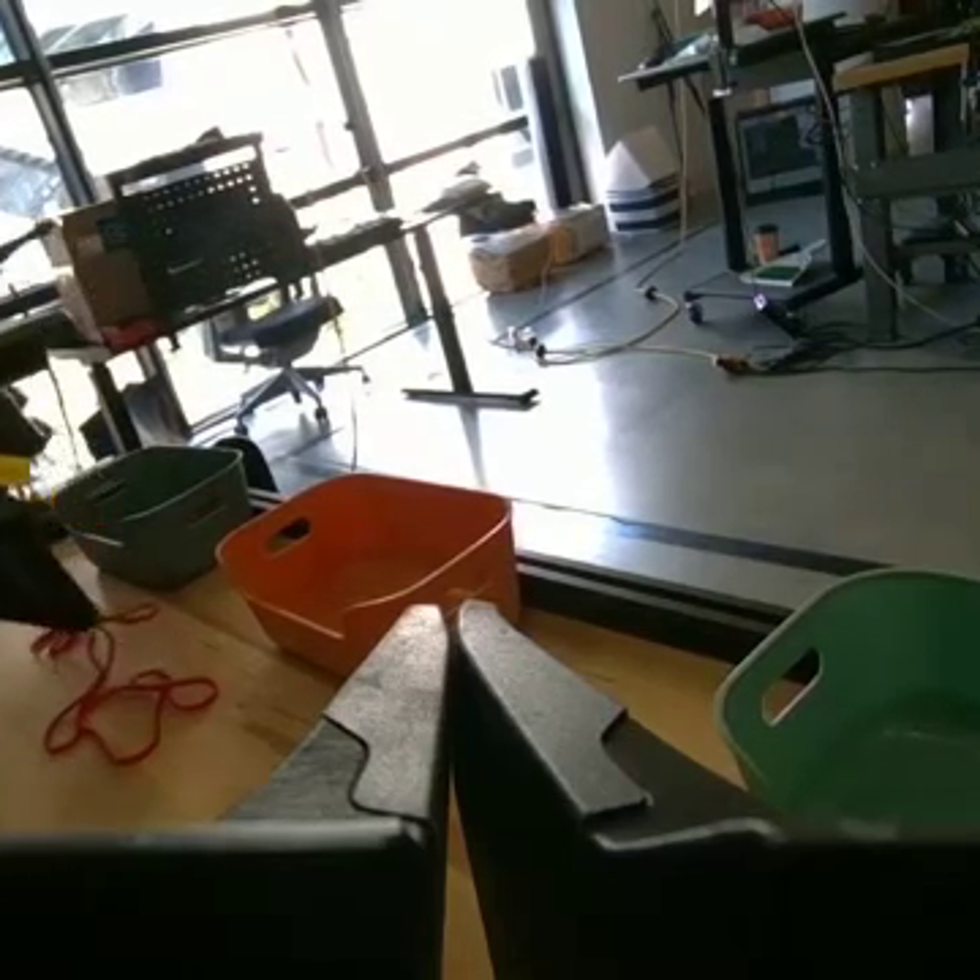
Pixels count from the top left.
### Left or right of the claw is the orange basket seen at 371,545?
left

### By how much should the gripper move forward to bring its tips level with the orange basket seen at 371,545?
37.7 centimeters

